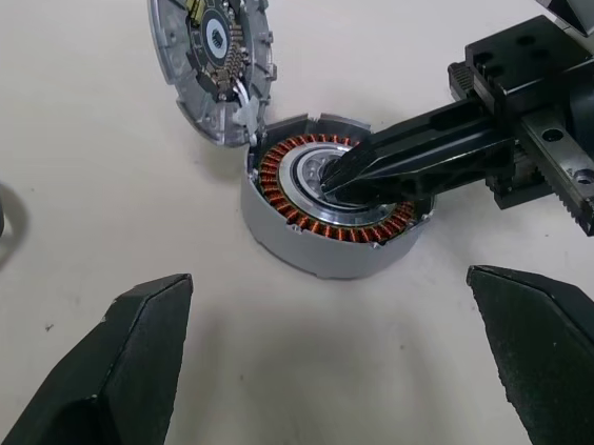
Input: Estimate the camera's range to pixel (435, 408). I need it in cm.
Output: 15.4cm
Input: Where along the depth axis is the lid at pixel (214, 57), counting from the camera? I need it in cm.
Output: 16.7cm
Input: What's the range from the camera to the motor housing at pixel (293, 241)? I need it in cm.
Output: 17.0cm
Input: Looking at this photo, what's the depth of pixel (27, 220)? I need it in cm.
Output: 16.4cm
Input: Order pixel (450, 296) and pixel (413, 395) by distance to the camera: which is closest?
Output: pixel (413, 395)
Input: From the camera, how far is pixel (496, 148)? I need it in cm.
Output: 15.3cm
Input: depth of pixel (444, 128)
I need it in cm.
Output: 16.2cm
